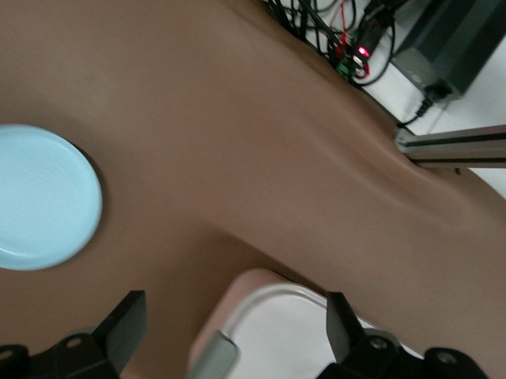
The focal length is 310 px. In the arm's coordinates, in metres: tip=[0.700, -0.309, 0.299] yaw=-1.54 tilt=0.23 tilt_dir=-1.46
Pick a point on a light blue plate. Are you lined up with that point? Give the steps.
Light blue plate: pixel (44, 197)
Where the gripper would land: (203, 221)
Error right in the picture ≈ -0.209 m
Error up in the picture ≈ 0.043 m
Picture right, in the arm's axes = (cos(yaw), sin(yaw)) = (cos(-1.54), sin(-1.54)) = (0.031, -1.000)
Picture up, in the arm's axes = (-sin(yaw), cos(yaw)) = (1.000, 0.031)
Move = error right × picture right + error up × picture up = -0.209 × (0.031, -1.000) + 0.043 × (1.000, 0.031) = (0.037, 0.210) m
Target = tip + move = (0.700, -0.309) + (0.037, 0.210) = (0.737, -0.099) m
Length of the move = √(0.037² + 0.210²) = 0.213 m
Lined up (within 0.02 m)? 0.213 ≥ 0.02, so no
